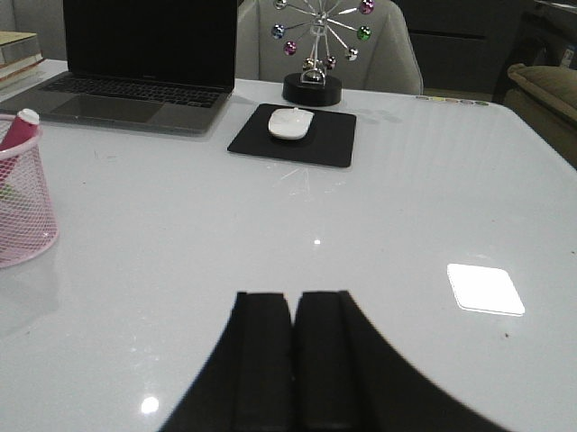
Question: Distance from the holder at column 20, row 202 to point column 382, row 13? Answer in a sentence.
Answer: From point column 382, row 13 to the holder at column 20, row 202 it is 846 millimetres.

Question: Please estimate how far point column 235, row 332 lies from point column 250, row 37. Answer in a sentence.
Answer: The real-world distance between point column 235, row 332 and point column 250, row 37 is approximately 970 millimetres.

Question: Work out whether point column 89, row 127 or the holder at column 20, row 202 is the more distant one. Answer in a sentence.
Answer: Looking at point column 89, row 127 and the holder at column 20, row 202, the one further back is point column 89, row 127.

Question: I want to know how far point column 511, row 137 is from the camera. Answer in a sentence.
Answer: Point column 511, row 137 appears at a camera distance of 703 millimetres.

